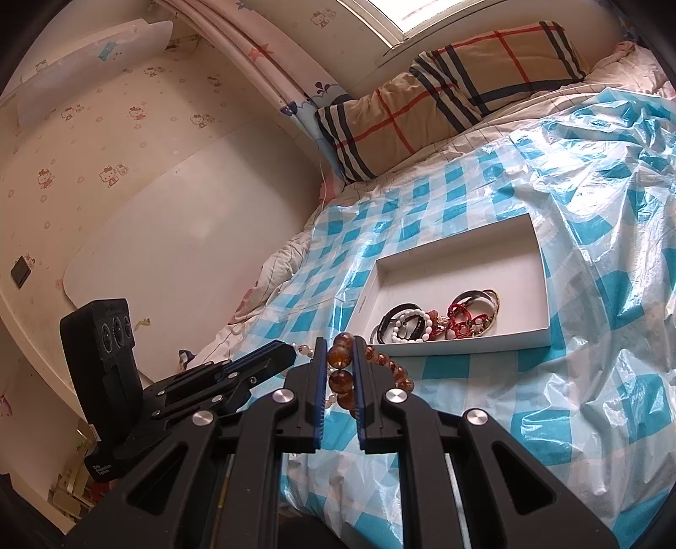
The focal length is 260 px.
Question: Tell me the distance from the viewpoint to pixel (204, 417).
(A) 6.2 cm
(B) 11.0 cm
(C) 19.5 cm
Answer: A

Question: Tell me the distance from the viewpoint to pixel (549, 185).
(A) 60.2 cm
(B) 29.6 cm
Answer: B

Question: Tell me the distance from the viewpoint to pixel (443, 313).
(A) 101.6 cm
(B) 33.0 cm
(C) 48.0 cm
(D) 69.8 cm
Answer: B

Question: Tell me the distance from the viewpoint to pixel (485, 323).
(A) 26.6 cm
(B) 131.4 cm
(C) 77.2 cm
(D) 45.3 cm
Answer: A

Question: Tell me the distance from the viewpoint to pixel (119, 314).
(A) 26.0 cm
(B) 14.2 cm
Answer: B

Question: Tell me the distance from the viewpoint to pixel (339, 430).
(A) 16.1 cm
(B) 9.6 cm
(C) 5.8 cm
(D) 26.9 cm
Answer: D

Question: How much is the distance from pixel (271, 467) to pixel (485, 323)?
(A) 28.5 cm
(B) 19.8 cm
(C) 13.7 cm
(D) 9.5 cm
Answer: A

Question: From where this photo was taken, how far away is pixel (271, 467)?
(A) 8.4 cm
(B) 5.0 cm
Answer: B

